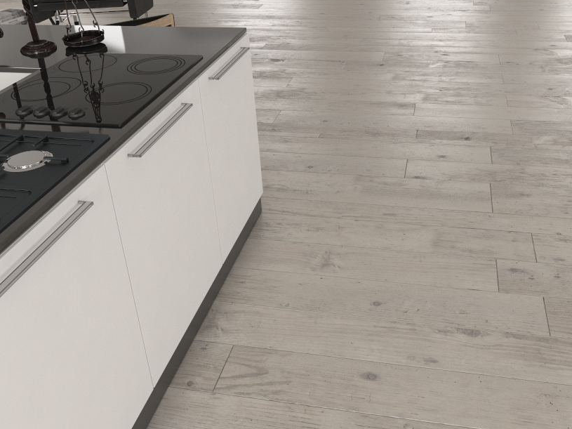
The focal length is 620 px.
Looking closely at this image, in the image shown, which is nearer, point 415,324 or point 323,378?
point 323,378

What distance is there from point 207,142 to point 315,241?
30.6 inches

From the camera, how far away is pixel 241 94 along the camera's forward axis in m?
2.51

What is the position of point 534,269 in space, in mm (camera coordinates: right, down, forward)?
(994, 222, 2464)

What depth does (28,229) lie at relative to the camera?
1302 mm

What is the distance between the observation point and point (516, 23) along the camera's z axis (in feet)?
18.3

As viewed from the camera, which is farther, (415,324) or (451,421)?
(415,324)

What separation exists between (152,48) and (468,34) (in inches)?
150

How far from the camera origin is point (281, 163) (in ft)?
11.2

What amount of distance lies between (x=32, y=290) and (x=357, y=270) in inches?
57.7

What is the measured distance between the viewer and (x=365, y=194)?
10.0ft

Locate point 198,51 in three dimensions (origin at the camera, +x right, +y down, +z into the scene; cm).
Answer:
(-32, -60, 226)

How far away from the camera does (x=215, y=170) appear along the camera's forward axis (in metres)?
2.29

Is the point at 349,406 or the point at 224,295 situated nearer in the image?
the point at 349,406

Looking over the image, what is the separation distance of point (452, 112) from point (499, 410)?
2.36 meters

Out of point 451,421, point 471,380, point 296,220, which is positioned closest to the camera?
point 451,421

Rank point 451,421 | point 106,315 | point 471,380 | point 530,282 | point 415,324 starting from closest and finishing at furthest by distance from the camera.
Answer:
point 106,315, point 451,421, point 471,380, point 415,324, point 530,282

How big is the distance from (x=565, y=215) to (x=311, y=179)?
1.24 m

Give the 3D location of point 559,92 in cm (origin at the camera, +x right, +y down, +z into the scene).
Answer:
(184, -82, 406)

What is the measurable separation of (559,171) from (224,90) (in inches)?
72.5

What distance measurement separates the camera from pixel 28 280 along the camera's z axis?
1.31 meters

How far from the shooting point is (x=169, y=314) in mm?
2007

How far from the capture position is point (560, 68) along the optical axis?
14.6 ft
